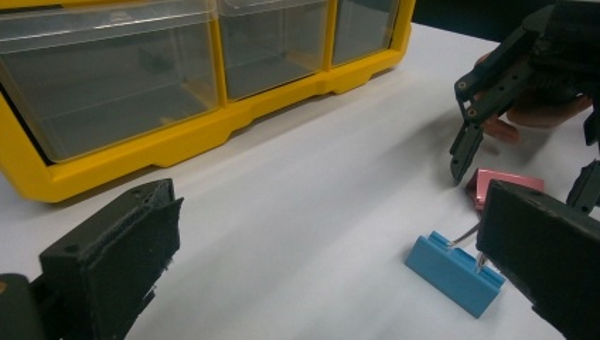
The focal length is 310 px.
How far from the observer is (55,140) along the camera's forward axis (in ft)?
0.573

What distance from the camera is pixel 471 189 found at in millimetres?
217

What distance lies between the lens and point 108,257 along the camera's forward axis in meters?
0.063

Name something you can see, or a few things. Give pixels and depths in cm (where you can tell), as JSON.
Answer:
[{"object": "pink clip", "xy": [503, 176]}, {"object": "blue clip", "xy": [453, 272], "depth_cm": 15.0}]

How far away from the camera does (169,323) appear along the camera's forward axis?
0.464ft

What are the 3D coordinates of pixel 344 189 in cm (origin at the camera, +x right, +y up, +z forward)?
(3.1, -1.3, 21.7)

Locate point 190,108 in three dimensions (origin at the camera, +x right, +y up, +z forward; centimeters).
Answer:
(-8.1, 4.6, 22.6)

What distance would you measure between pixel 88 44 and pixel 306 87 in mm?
175

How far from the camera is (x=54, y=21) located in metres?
0.142

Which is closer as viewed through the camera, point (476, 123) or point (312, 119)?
point (476, 123)

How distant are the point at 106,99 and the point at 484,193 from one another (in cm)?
24.4

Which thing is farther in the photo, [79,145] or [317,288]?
[79,145]

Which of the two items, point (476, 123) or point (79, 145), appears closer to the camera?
point (79, 145)

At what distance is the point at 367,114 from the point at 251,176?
141 millimetres

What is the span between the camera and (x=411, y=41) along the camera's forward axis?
48.0 cm

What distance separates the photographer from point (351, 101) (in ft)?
1.050

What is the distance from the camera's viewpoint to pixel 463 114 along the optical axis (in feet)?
0.721

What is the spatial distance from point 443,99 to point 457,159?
0.147 meters
